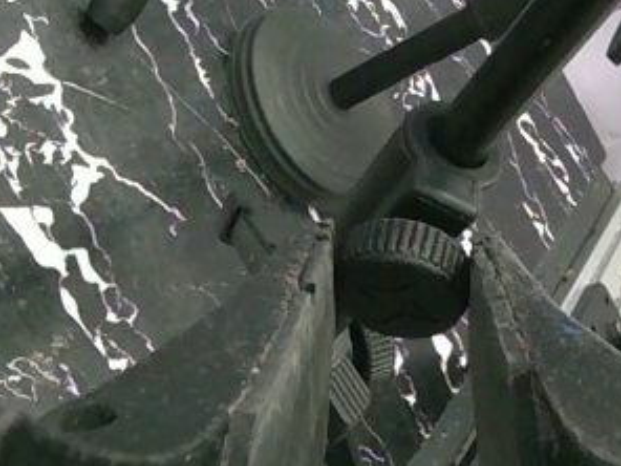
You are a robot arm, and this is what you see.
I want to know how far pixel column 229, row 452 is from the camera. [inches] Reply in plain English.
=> Along the camera's viewing axis, pixel column 229, row 452 is 2.6 inches out.
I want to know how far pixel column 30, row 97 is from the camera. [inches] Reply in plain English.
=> Along the camera's viewing axis, pixel column 30, row 97 is 13.7 inches out.
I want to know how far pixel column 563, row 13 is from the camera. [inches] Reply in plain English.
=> Along the camera's viewing axis, pixel column 563, row 13 is 4.8 inches out.
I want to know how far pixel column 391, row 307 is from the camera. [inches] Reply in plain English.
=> Along the camera's viewing axis, pixel column 391, row 307 is 5.7 inches out.
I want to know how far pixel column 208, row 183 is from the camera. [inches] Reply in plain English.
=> Along the camera's viewing axis, pixel column 208, row 183 is 15.8 inches out.
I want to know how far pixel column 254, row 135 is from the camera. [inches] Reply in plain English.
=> Along the camera's viewing axis, pixel column 254, row 135 is 16.7 inches out.
